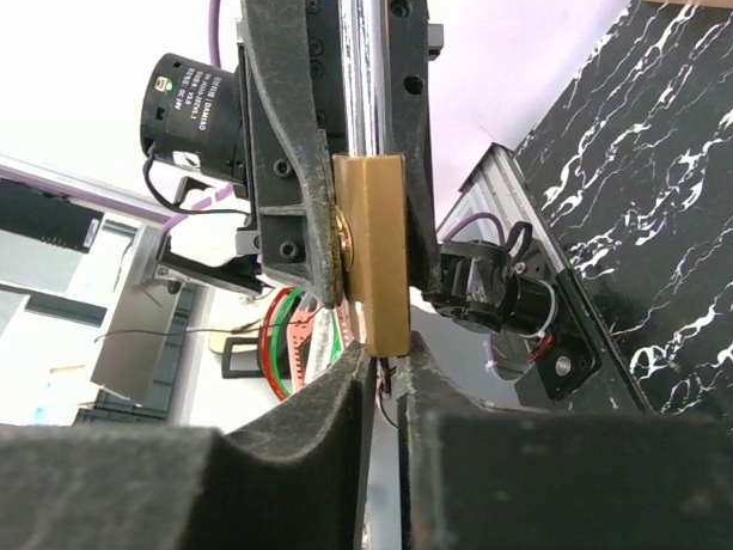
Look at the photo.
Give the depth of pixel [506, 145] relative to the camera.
~0.762 meters.

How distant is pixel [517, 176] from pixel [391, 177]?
~0.634 meters.

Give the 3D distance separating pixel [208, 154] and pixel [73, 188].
~0.560 meters.

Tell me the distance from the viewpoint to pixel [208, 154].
~0.265 meters.

